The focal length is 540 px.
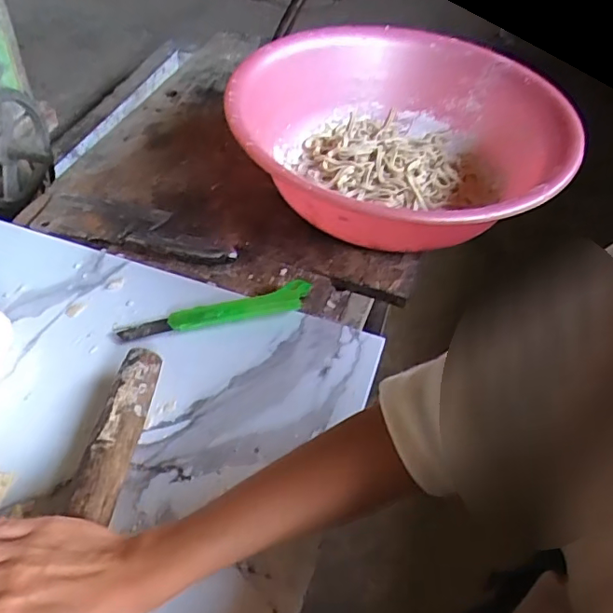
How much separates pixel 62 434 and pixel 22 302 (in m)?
0.16

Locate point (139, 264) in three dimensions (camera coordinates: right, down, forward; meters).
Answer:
(-0.184, -0.047, 0.597)

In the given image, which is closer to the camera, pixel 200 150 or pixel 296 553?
pixel 296 553

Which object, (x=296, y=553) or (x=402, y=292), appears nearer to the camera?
(x=296, y=553)

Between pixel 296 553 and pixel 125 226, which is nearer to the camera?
pixel 296 553

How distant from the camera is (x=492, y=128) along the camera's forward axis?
0.76 meters

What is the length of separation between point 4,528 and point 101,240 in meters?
0.34

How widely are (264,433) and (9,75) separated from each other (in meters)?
0.93

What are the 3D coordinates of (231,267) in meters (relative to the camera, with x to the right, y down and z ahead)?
(-0.084, -0.043, 0.606)

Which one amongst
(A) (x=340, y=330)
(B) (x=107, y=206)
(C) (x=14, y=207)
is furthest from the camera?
(C) (x=14, y=207)

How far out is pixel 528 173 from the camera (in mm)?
718

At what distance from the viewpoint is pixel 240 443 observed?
0.47 m

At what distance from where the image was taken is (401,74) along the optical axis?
0.81 meters

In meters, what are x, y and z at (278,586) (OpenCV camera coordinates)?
(-0.021, 0.203, 0.393)

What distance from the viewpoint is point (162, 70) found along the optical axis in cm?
222.9

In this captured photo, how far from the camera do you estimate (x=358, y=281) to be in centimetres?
61.4

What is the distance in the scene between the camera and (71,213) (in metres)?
0.64

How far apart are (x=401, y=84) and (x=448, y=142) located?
112 millimetres

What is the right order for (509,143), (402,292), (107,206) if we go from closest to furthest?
(402,292) → (107,206) → (509,143)

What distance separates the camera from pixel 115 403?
0.44 m

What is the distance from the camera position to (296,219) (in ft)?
2.16

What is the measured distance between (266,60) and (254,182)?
0.516 ft
